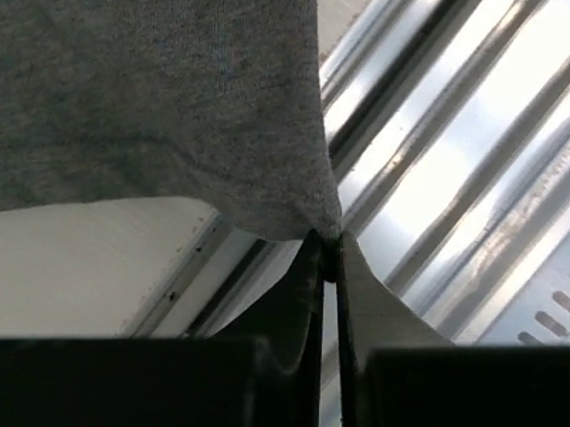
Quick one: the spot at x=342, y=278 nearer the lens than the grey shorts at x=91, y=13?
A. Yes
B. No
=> A
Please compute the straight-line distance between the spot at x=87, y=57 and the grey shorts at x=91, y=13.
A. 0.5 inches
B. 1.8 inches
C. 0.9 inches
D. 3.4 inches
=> A
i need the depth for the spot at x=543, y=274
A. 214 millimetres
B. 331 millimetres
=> A
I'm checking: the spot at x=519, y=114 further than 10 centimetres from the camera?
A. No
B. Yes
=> B
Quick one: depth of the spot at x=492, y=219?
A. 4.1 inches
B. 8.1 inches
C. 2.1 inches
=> B
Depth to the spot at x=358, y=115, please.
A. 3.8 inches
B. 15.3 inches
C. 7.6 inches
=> C
